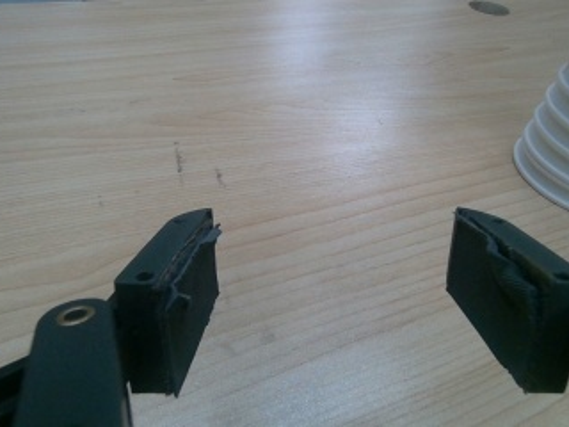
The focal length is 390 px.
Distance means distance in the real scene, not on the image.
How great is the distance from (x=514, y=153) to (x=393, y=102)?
9.2cm

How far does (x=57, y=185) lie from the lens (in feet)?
0.688

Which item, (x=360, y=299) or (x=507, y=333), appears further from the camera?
(x=360, y=299)

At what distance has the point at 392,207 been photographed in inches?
8.31

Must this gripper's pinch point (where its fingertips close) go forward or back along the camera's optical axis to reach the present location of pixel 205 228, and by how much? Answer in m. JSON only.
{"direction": "back", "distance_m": 0.020}

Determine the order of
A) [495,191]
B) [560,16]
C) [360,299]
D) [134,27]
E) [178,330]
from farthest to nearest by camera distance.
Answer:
[560,16], [134,27], [495,191], [360,299], [178,330]

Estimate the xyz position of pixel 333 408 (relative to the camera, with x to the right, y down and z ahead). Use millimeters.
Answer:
(18, 70, 138)

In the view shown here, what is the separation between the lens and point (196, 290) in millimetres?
83

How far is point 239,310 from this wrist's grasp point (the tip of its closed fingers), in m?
0.068

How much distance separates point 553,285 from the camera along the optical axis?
2.58 inches

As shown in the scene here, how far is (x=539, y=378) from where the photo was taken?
7.1 centimetres

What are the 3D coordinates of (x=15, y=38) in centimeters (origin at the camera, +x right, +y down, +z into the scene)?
(-22.8, -14.8, 33.0)

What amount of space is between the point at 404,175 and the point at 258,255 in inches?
4.17

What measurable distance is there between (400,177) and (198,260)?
0.174m

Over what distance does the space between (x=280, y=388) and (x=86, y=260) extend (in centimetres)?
10.5

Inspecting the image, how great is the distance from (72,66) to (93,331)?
1.000 ft

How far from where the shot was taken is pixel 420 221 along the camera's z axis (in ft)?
0.673

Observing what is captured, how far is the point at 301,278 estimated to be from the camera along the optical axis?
0.176 metres

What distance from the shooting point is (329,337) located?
157 mm

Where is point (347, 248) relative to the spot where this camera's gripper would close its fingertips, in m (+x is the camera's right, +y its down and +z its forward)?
(0.019, 0.010, 0.076)

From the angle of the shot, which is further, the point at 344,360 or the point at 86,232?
the point at 86,232

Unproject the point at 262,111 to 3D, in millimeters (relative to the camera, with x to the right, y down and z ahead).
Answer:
(-15, -72, 271)

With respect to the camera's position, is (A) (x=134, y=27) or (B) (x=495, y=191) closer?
(B) (x=495, y=191)

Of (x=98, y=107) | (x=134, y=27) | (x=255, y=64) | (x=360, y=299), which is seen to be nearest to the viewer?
(x=360, y=299)

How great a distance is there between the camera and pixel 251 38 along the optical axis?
358 mm

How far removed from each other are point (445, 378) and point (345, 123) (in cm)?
17.4

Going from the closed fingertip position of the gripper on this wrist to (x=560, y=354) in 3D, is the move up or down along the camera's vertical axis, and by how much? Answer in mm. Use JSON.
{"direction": "down", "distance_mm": 18}
